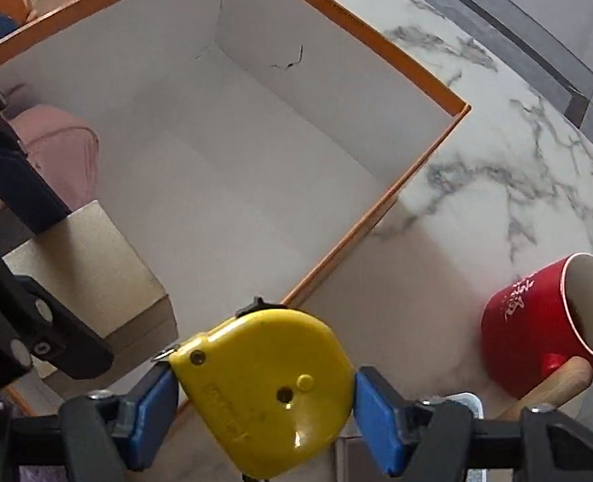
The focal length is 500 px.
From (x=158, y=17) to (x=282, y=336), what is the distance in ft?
0.875

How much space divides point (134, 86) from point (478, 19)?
143.1 centimetres

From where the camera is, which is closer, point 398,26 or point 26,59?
point 26,59

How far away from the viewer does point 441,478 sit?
0.067 m

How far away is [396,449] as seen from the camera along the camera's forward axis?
0.286 feet

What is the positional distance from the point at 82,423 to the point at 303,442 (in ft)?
0.185

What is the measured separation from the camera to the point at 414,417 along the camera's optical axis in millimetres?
93

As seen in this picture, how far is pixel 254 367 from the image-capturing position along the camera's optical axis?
0.115 m

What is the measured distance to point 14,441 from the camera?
73 mm

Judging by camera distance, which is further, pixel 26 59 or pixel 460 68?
pixel 460 68

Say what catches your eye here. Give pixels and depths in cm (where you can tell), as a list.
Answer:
- marble table [510,142]
- yellow tape measure [270,389]: 11.5 cm

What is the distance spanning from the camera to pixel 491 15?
1.461 metres

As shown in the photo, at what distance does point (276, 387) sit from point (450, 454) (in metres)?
0.051

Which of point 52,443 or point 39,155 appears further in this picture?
point 39,155

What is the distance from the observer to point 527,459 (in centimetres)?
6.9

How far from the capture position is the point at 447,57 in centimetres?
46.6

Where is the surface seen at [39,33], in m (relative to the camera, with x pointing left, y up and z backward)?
(0.143, 0.118, -0.237)

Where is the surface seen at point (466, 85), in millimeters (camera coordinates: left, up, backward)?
(-166, 153, -452)
